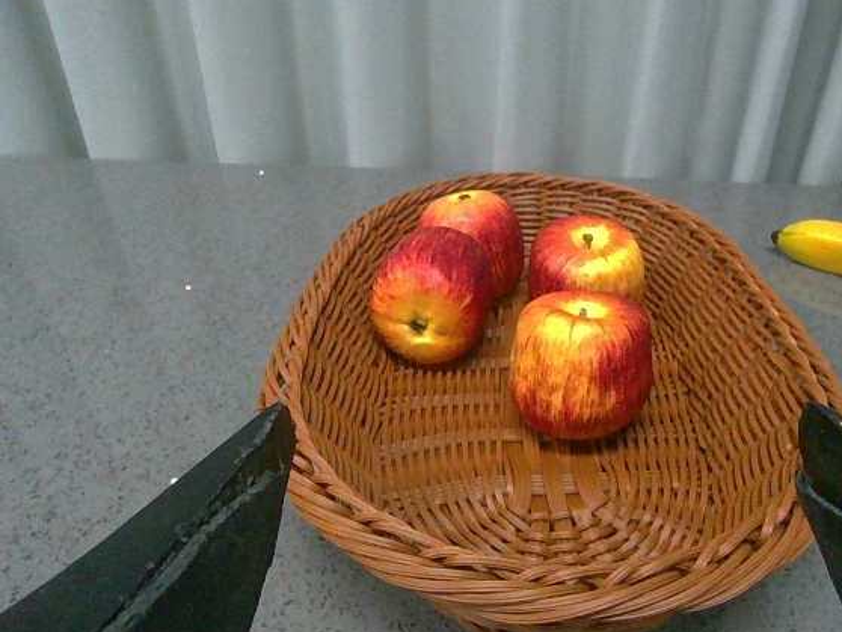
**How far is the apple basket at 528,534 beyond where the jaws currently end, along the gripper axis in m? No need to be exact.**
0.08 m

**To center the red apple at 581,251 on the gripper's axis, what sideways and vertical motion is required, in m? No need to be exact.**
0.05 m to the right; 0.08 m down

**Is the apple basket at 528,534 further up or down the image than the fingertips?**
down

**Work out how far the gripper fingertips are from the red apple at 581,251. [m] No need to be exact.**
0.25 m

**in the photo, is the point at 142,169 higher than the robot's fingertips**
yes

